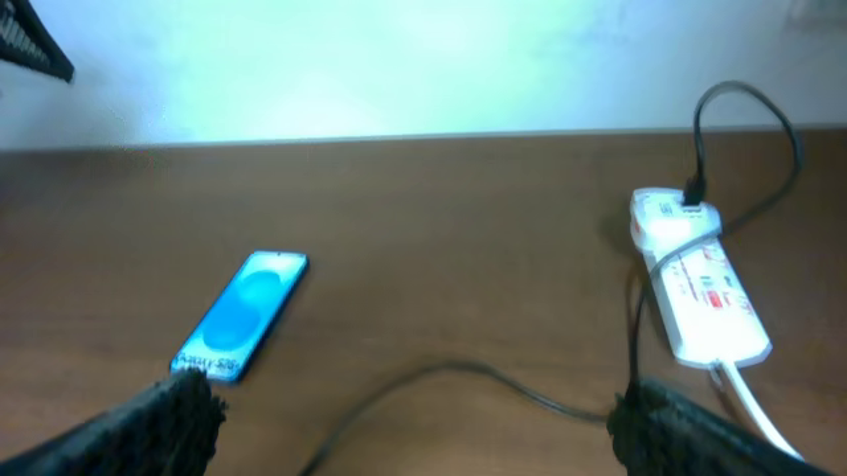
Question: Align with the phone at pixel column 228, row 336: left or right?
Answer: The phone at pixel column 228, row 336? left.

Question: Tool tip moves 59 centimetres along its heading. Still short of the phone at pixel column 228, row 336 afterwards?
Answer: no

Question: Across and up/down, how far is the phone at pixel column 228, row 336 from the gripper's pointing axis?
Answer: The gripper should go 18.2 centimetres to the left and 18.1 centimetres down.

